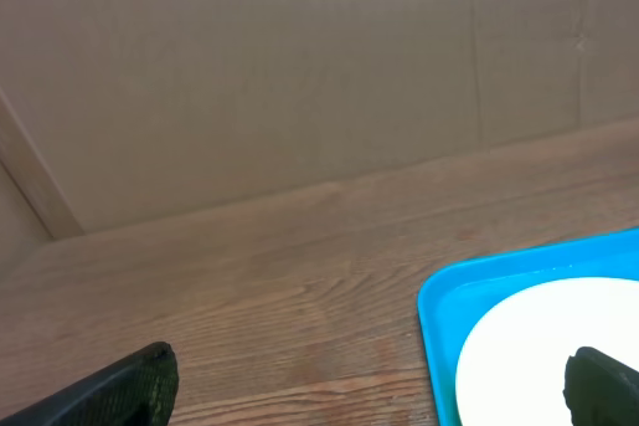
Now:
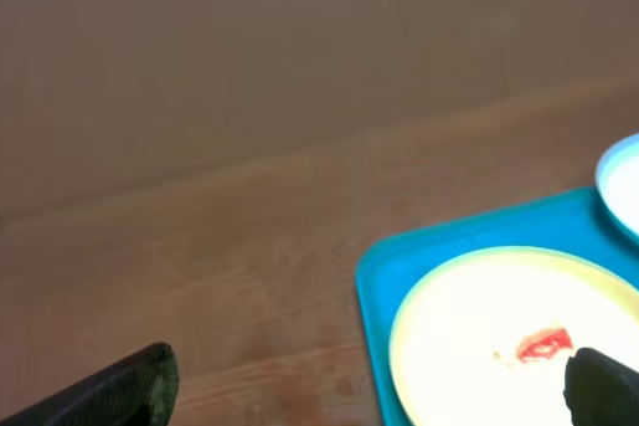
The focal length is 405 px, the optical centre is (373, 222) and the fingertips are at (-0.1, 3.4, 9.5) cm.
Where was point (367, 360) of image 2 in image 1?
[429, 394]
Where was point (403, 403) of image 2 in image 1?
out of view
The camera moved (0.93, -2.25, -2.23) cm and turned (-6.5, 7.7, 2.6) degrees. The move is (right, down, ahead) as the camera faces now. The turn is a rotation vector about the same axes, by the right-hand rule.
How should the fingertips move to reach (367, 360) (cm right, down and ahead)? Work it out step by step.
In image 1: (429, 394)
Lens distortion: small
Corrected for the turn = (429, 394) rotated by (6.5, -7.7, -2.6) degrees = (379, 339)
Shift in y = 339 - 360 = -21 px
Pixels from centre = 339 - 222 = 117 px
Depth = (focal length · move down - pixels from centre · move ahead) / shift = (405 · (-2.25) - 117 · (-2.23)) / (-21) = (-911.25 - (-260.91)) / (-21) = -650.34 / (-21) = 31.0 cm
Right of the camera = (x - centre x) · depth / focal length = (367 - 373) · 31.0 / 405 = -0.5 cm
Down from the camera = (y - centre y) · depth / focal length = (360 - 222) · 31.0 / 405 = 10.6 cm
From the fingertips = (right, down, depth) - fingertips = (-0.5, 10.6, 31.0) - (-0.1, 3.4, 9.5) = (-0.4, 7.2, 21.5) cm
Between the fingers? no
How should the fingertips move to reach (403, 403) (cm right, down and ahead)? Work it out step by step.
In image 1: out of view, so can't triangulate
Depth ≈ 26.3 cm
Right of the camera = (x - centre x) · depth / focal length = (403 - 373) · 26.3 / 405 = 1.9 cm
Down from the camera = (y - centre y) · depth / focal length = (403 - 222) · 26.3 / 405 = 11.8 cm
From the fingertips = (right, down, depth) - fingertips = (1.9, 11.8, 26.3) - (-0.1, 3.4, 9.5) = (2.0, 8.4, 16.8) cm
Between the fingers? no
